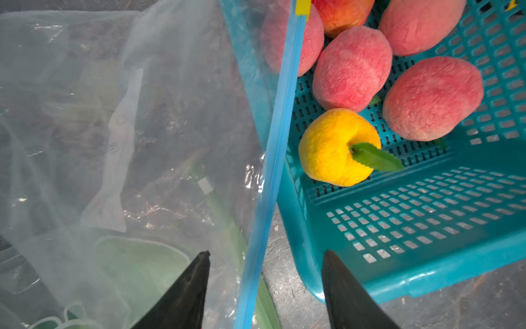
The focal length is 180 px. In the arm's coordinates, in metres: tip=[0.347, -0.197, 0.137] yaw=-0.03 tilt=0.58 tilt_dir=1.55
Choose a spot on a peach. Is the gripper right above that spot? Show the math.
Peach: at (435, 94)
Spot straight below the gripper: (265, 247)
Error right in the picture ≈ 0.154 m
Error up in the picture ≈ 0.112 m
Picture right, in the arm's axes = (cos(yaw), sin(yaw)) = (cos(-0.03), sin(-0.03)) = (1.000, -0.030)
Picture up, in the arm's axes = (-sin(yaw), cos(yaw)) = (0.030, 1.000)
Move = error right × picture right + error up × picture up = 0.154 × (1.000, -0.030) + 0.112 × (0.030, 1.000) = (0.157, 0.107) m
Goal = tip + move = (0.347, -0.197) + (0.157, 0.107) = (0.504, -0.090) m
Length of the move = √(0.157² + 0.107²) = 0.190 m
Lined up (within 0.02 m)? 0.190 ≥ 0.02, so no
